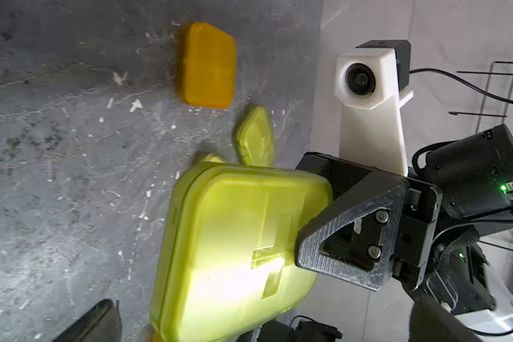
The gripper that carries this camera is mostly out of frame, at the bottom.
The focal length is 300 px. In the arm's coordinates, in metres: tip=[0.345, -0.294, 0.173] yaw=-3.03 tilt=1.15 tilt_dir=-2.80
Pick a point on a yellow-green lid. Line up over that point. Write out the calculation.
Yellow-green lid: pixel (231, 280)
Going straight down, the gripper lands at: (194, 291)
Error right in the image ~ 0.016 m
Error up in the image ~ -0.004 m
Image right, in the arm's axes = (cos(yaw), sin(yaw)) = (cos(-3.03), sin(-3.03)) = (-0.994, -0.111)
Image up, in the arm's axes = (-sin(yaw), cos(yaw)) = (0.111, -0.994)
Move = error right * image right + error up * image up = 0.016 * (-0.994, -0.111) + (-0.004) * (0.111, -0.994) = (-0.016, 0.002) m
Target = tip + move = (0.345, -0.294) + (-0.016, 0.002) = (0.329, -0.292) m
Distance to move = sqrt((-0.016)**2 + 0.002**2) = 0.016 m
Lined up to begin with (within 0.02 m)? 0.016 < 0.02, so yes
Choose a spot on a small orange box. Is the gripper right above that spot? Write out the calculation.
Small orange box: pixel (208, 57)
Going straight down, the gripper lands at: (194, 291)
Error right in the image ~ 0.165 m
Error up in the image ~ 0.080 m
Image right, in the arm's axes = (cos(yaw), sin(yaw)) = (cos(-3.03), sin(-3.03)) = (-0.994, -0.111)
Image up, in the arm's axes = (-sin(yaw), cos(yaw)) = (0.111, -0.994)
Move = error right * image right + error up * image up = 0.165 * (-0.994, -0.111) + 0.080 * (0.111, -0.994) = (-0.155, -0.098) m
Target = tip + move = (0.345, -0.294) + (-0.155, -0.098) = (0.190, -0.392) m
Distance to move = sqrt((-0.155)**2 + (-0.098)**2) = 0.183 m
Lined up (within 0.02 m)? 0.183 >= 0.02, so no
